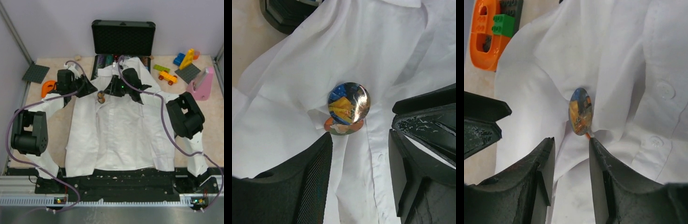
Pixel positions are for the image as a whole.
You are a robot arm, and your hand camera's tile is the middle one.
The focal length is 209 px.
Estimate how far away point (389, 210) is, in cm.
29.2
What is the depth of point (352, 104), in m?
0.209
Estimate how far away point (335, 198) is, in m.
0.234
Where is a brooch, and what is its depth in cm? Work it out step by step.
Position in the image: (348, 104)
Edge pixels: (349, 82), (349, 125)
Apparent size = 125 - 82 = 43 px
Physical size ~ 4.3 cm
Distance = focal length * physical size / apparent size = 209 * 4.3 / 43 = 20.9 cm
